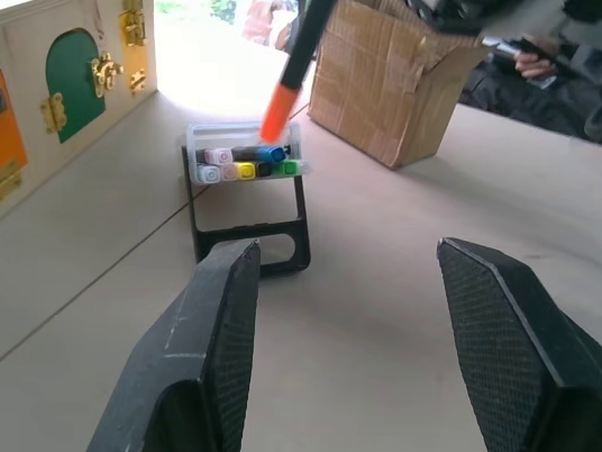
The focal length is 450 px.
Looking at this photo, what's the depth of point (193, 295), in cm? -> Maybe 7.4 cm.
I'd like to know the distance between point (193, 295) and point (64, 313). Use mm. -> Approximately 228 mm.
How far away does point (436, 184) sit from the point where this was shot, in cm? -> Estimated at 44.3 cm.
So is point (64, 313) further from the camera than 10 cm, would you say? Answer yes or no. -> yes
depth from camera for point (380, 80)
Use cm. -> Estimated at 42.1 cm.
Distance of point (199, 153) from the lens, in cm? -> It's roughly 28.2 cm from the lens.
